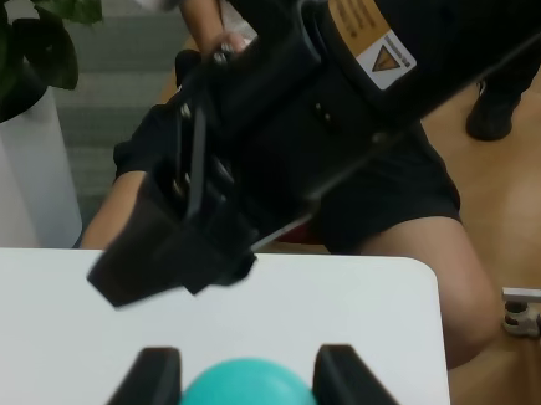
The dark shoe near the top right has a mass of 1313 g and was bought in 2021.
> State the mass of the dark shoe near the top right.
1313 g
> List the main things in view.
black robot gripper, white table, potted plant, people, rounded teal object
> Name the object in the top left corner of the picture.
a leafy plant in a white pot
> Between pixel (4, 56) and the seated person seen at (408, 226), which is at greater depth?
pixel (4, 56)
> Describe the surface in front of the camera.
a white tabletop with rounded corners
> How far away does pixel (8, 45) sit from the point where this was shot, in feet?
4.6
